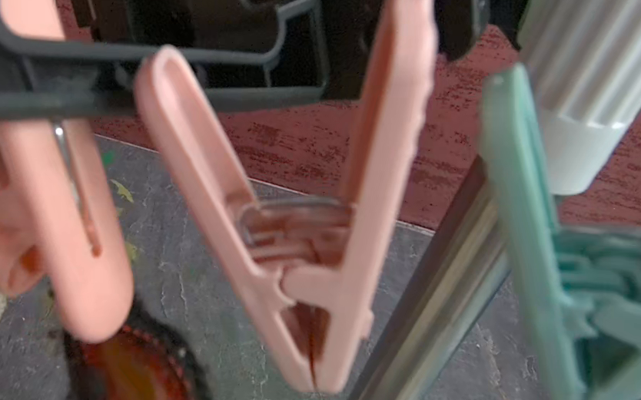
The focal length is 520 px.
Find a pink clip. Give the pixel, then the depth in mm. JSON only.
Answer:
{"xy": [44, 255], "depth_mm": 69}

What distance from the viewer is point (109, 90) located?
69 millimetres

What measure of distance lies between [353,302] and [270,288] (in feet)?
0.039

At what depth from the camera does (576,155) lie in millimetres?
151

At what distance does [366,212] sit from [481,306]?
130mm

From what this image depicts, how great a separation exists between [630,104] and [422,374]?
0.367 feet

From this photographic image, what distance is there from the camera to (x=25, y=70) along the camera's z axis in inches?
2.20

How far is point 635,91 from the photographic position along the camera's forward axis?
0.465 ft

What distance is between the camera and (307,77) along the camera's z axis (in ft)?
0.344

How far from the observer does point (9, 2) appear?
0.055m

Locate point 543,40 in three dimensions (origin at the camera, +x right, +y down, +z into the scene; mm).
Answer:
(50, -36, 143)

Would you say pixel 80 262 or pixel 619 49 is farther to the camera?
pixel 619 49

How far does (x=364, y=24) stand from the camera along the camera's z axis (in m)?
0.103

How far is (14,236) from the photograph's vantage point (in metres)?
0.076

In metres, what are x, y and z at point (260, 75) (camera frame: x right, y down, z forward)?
(-0.011, -0.021, 0.094)

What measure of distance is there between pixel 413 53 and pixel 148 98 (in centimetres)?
3.2
